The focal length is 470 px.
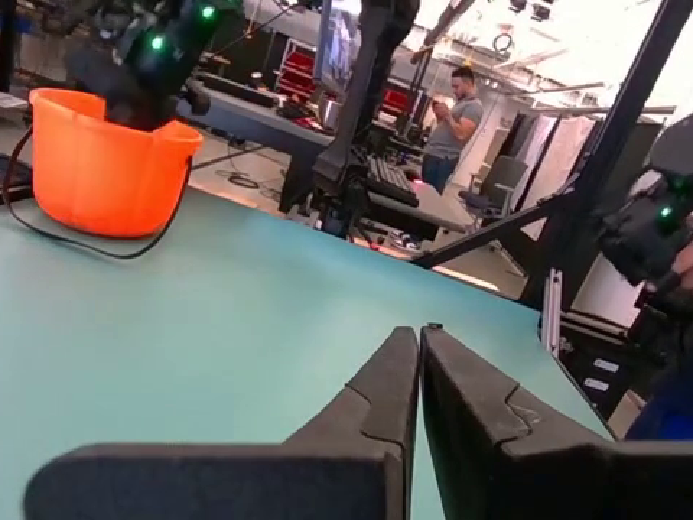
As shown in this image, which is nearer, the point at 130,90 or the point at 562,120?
the point at 130,90

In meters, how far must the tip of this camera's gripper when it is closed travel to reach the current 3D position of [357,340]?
0.441

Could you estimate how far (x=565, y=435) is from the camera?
0.057 metres

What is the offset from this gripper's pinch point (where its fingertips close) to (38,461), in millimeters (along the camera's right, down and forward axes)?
(-196, 97, 172)

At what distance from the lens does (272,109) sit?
137.3 cm

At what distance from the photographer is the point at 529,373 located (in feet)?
2.016

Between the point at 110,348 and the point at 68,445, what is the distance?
0.108 m

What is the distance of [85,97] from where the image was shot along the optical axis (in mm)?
605

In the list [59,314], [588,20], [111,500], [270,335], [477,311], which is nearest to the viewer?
[111,500]

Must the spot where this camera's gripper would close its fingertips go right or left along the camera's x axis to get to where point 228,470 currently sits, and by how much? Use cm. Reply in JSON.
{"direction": "left", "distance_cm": 2.6}

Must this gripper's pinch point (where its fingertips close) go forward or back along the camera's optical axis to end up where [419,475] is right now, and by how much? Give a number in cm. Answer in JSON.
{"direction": "forward", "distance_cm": 23.5}

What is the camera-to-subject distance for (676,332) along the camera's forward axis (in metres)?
0.788

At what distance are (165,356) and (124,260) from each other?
18.0cm

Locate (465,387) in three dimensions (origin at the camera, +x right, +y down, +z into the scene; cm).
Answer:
(1.9, 2.0, 7.3)

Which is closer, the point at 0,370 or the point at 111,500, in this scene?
the point at 111,500

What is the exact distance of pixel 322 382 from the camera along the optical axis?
0.444m

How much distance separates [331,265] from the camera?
743 millimetres

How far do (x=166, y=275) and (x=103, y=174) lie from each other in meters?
0.129

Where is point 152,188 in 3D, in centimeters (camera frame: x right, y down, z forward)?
(-22.8, -8.4, 56.6)

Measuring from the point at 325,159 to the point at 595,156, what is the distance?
1.461 ft

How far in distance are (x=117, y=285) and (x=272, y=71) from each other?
15.407 ft

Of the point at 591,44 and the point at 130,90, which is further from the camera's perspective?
the point at 591,44

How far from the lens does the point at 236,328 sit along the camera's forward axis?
48.3 centimetres

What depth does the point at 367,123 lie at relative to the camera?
705mm

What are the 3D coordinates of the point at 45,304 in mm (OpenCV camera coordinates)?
(-261, 38, 420)

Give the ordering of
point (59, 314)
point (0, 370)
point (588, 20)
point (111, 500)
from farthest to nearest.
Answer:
point (588, 20) → point (59, 314) → point (0, 370) → point (111, 500)

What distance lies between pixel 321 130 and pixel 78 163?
2.615 feet
